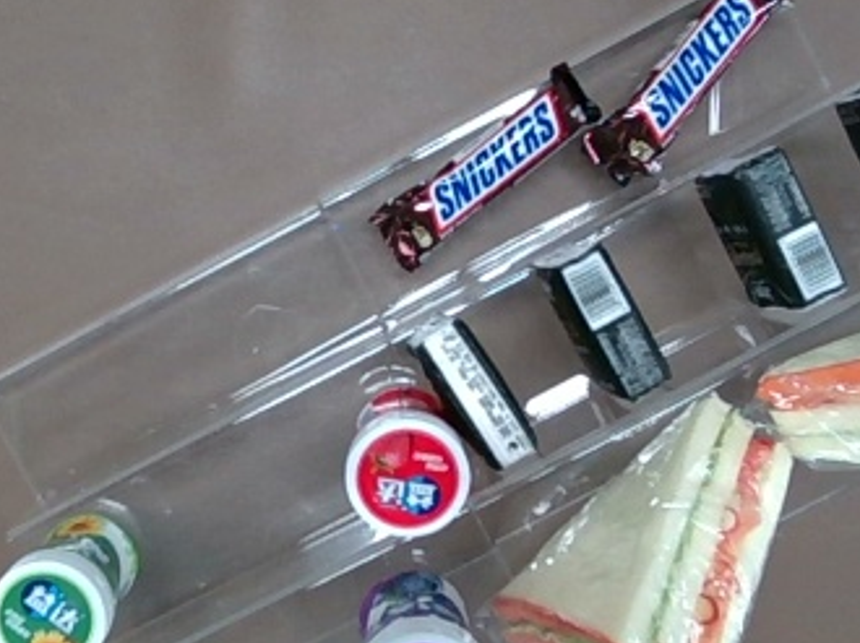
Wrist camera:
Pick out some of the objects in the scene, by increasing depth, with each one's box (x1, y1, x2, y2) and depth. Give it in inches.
1. small black box: [696, 148, 844, 310], 17.9 in
2. small black box: [534, 245, 670, 401], 18.1 in
3. small black box: [412, 320, 537, 469], 18.3 in
4. chocolate bar: [370, 65, 599, 271], 22.0 in

